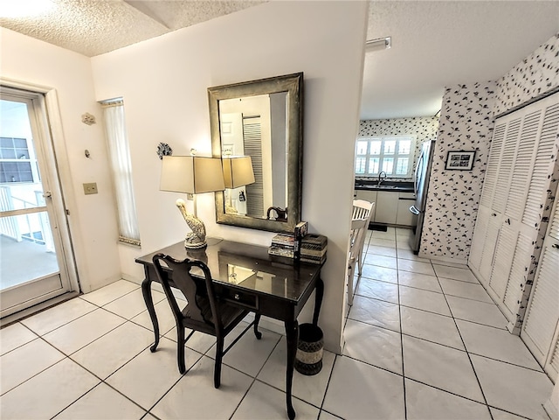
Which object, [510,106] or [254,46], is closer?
[254,46]

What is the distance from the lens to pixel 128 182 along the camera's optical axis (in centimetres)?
258

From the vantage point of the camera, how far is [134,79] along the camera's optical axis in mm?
2162

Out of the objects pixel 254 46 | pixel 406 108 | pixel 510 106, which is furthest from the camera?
pixel 406 108

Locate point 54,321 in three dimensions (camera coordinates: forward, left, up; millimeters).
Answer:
(2098, 2051, -1016)

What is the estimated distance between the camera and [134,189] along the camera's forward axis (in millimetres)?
2451

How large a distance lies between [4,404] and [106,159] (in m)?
2.14

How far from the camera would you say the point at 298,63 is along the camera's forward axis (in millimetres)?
1489

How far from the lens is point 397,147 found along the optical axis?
550cm

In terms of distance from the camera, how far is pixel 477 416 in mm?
1328

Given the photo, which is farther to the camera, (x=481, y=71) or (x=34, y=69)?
(x=481, y=71)

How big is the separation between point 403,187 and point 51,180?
5.94 meters

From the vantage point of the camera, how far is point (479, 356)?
1.74 meters

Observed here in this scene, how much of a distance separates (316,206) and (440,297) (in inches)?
78.0

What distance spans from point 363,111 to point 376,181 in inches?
71.5

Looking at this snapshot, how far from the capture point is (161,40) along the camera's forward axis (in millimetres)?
1950

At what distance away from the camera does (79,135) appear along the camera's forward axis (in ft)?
7.71

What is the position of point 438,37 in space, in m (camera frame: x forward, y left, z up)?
(1.89, -1.30, 1.41)

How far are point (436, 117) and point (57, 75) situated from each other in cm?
619

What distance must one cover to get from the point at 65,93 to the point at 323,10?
8.13ft

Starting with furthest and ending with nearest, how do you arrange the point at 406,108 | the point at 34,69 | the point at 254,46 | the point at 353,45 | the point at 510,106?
the point at 406,108
the point at 510,106
the point at 34,69
the point at 254,46
the point at 353,45

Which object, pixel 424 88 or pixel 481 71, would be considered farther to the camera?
pixel 424 88

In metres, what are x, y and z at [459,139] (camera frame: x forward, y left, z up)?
(3.05, -2.39, 0.93)
